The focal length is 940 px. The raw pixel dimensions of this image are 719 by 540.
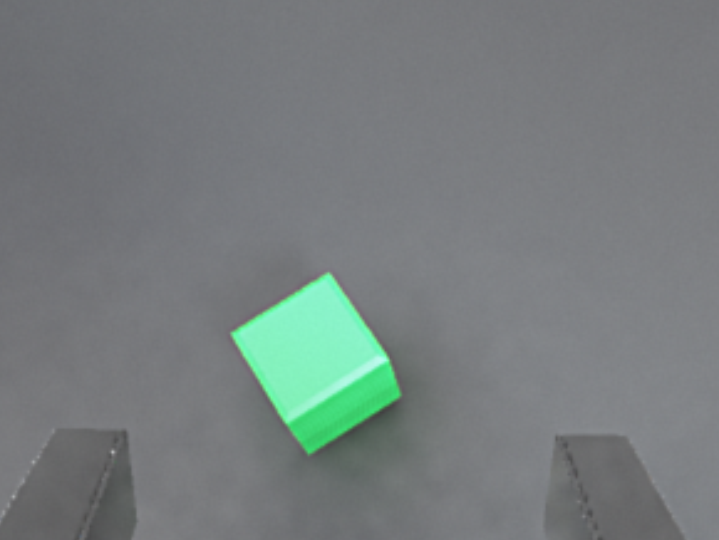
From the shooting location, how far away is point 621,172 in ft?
0.677

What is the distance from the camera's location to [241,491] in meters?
0.186

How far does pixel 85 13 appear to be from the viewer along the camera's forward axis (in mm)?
255

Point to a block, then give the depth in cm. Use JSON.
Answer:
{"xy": [318, 362], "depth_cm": 17.3}

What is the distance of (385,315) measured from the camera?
0.654ft

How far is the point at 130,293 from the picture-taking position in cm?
21.2

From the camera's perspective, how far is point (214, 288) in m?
0.209
